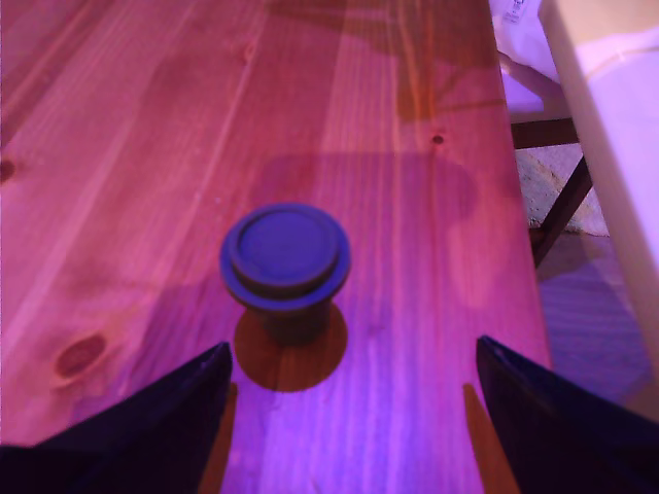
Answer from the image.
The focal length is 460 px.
<question>If I'm looking through this camera, how far away is the bench at [123, 184] (centimetres)?</question>
<answer>19.3 cm</answer>
<question>Camera-to-dark capsule at [285, 266] range (centimetres)?</question>
<answer>12.2 cm</answer>
<question>Which of the two, the spot at [3, 173] or the spot at [57, 429], is further from the camera?</question>
<answer>the spot at [3, 173]</answer>
